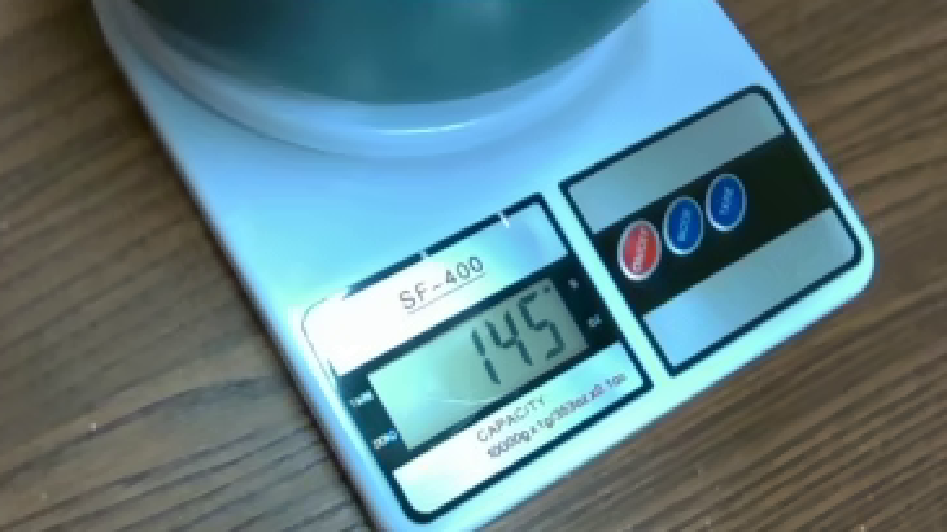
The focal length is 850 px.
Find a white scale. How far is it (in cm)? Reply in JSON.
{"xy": [522, 253], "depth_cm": 20.6}
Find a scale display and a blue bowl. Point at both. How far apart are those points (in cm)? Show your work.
Scale display: at (494, 354), depth ≈ 20.1 cm
Blue bowl: at (304, 27), depth ≈ 14.2 cm
Gap in the image plane ≈ 6.6 cm
Depth gap = 20.1 - 14.2 = 5.9 cm
Total distance = √(gap in the image plane² + depth gap²) = √(6.6² + 5.9²) = 8.9 cm
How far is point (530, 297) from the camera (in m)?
0.205
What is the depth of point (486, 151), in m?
0.210
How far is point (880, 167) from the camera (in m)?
0.251
